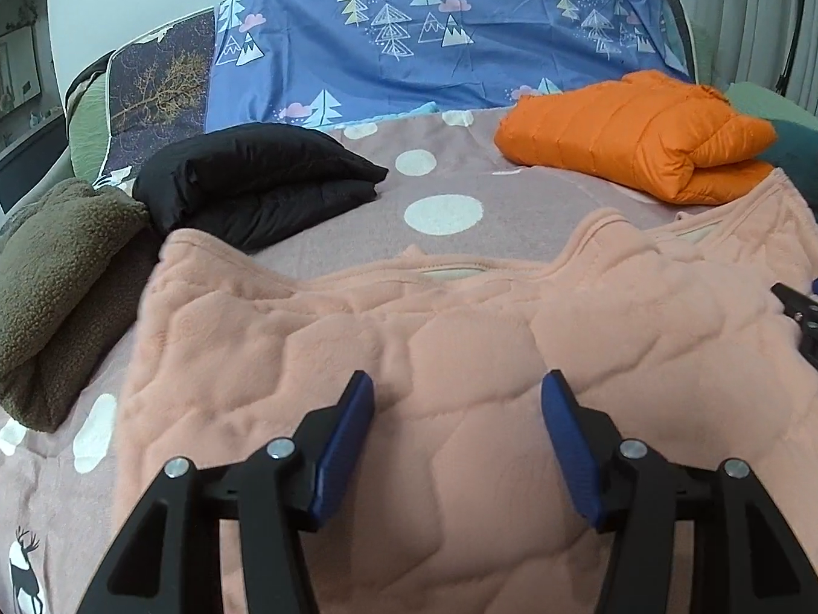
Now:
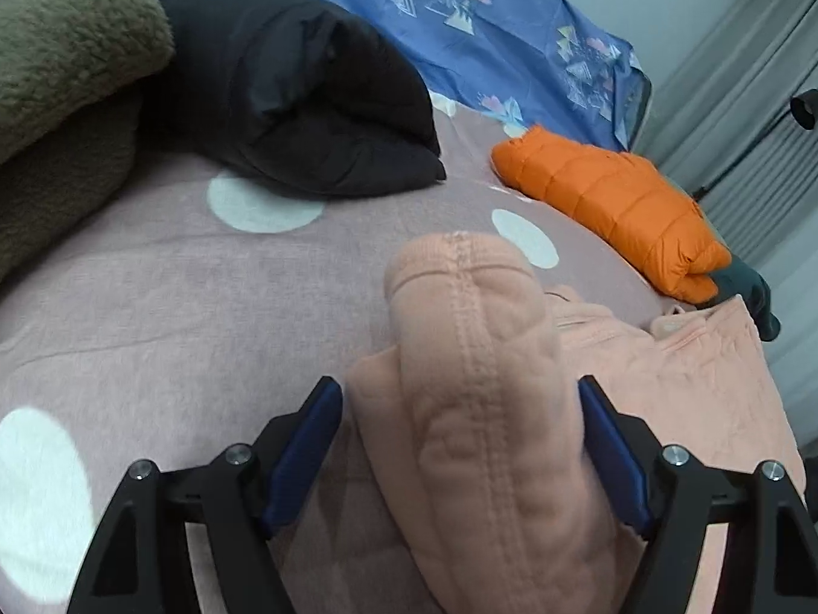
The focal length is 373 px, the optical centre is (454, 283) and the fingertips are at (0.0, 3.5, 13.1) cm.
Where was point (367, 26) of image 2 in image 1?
[221, 145]
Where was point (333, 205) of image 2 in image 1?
[259, 252]
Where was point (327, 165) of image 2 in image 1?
[231, 234]
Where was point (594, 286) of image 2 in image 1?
[528, 229]
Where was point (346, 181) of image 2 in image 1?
[252, 237]
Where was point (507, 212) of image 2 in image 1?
[436, 197]
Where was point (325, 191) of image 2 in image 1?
[245, 247]
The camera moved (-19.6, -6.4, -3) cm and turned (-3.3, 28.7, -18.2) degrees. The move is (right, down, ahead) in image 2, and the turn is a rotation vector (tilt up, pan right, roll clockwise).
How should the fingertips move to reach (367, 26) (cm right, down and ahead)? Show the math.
In image 1: (221, 145)
Lens distortion: too large to triangulate
Depth by eye ≈ 16.1 cm
Right of the camera ≈ -4.7 cm
Down from the camera ≈ -13.7 cm
Offset = (right, down, depth) - fingertips = (-4.7, -13.7, 16.1) - (0.0, 3.5, 13.1) = (-4.7, -17.2, 3.0) cm
Between the fingers? no
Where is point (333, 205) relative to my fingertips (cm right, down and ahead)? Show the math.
In image 1: (259, 252)
Lens distortion: too large to triangulate
Depth by eye ≈ 19.9 cm
Right of the camera ≈ -6.8 cm
Down from the camera ≈ -4.4 cm
Offset = (right, down, depth) - fingertips = (-6.8, -4.4, 19.9) - (0.0, 3.5, 13.1) = (-6.8, -7.9, 6.8) cm
Between the fingers? no
